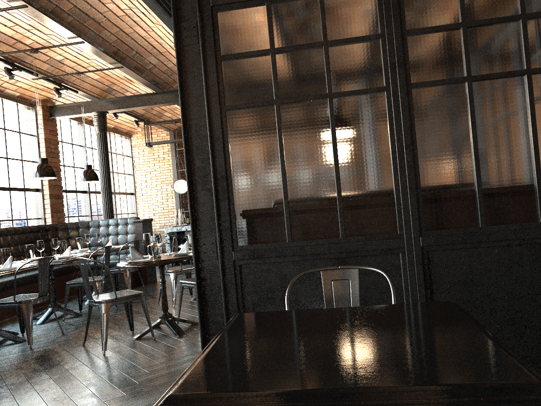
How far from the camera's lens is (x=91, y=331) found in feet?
16.5

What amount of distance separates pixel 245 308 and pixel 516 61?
2068 mm

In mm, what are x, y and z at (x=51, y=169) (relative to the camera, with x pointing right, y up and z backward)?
(-2785, 427, -5958)

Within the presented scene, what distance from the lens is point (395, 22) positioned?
8.65 ft

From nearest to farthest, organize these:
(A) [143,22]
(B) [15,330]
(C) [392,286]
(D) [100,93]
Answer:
(C) [392,286] → (B) [15,330] → (A) [143,22] → (D) [100,93]

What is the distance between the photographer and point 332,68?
8.90 feet

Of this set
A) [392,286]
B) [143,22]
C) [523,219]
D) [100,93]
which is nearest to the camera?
[392,286]

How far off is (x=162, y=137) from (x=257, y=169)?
10645 mm

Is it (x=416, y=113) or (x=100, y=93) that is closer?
(x=416, y=113)

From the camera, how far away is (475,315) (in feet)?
8.54

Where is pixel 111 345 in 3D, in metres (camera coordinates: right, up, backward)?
(-1.49, -1.33, -4.37)

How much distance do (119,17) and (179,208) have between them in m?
7.39

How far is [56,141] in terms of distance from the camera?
9250 millimetres

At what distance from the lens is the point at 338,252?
2.68m

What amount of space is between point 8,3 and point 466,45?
15.8 feet

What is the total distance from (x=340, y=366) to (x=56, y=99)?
31.1 feet

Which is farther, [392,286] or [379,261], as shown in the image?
[379,261]

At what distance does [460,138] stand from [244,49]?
135 cm

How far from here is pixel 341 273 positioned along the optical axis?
215 cm

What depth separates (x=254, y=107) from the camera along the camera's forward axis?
2776mm

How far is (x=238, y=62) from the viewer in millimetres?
2788

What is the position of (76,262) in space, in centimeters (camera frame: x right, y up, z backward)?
(-339, -104, -820)

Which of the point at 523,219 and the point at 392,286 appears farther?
the point at 523,219
